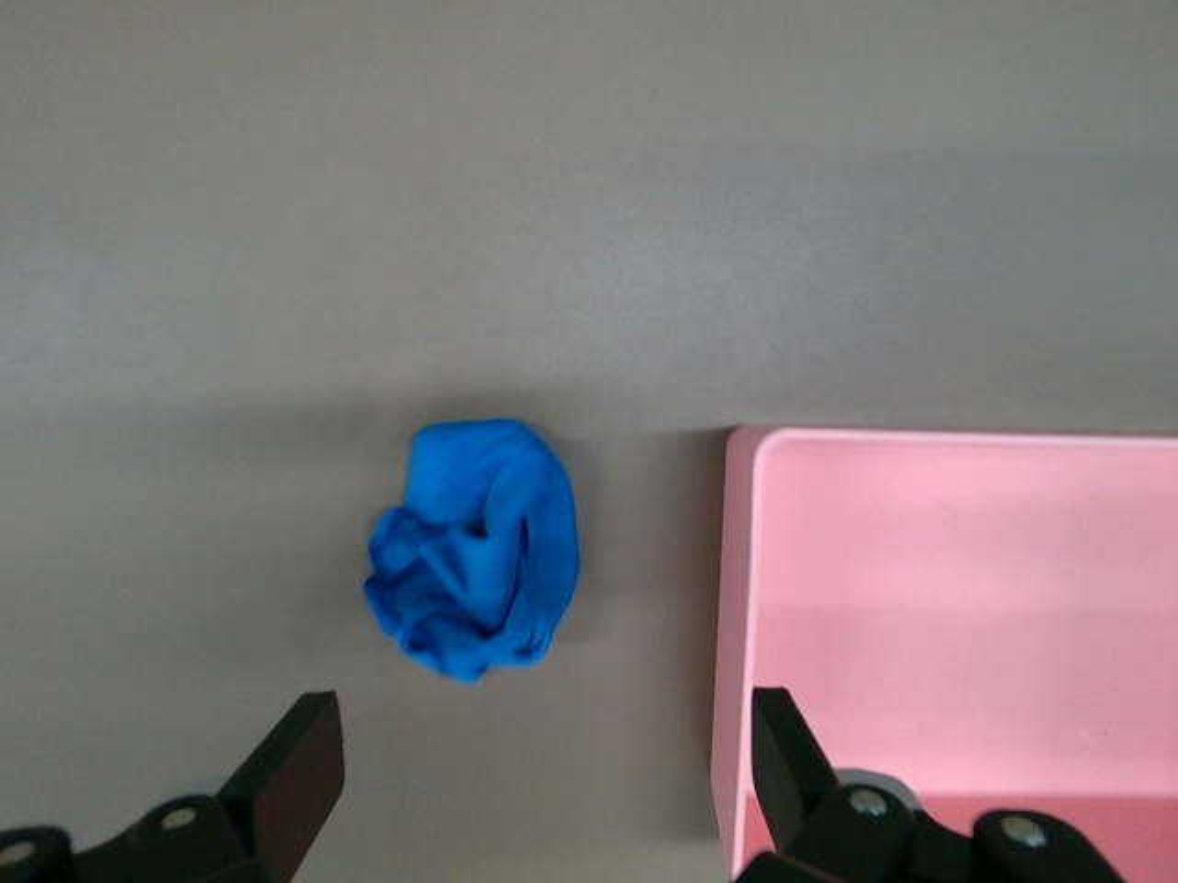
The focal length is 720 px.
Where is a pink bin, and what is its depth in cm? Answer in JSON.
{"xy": [959, 598], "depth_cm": 40.7}
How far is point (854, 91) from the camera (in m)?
0.37
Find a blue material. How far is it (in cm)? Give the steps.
Position in the image: (475, 561)
Edge pixels: (429, 665), (531, 429)
Span in pixels = sqrt((531 - 429)^2 + (665 - 429)^2) = 257 px
True span ≈ 13.6 cm
Distance from the camera = focal length * true span / span in pixels = 720 * 13.6 / 257 = 38.1 cm
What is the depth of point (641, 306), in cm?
38.3
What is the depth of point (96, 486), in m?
0.39
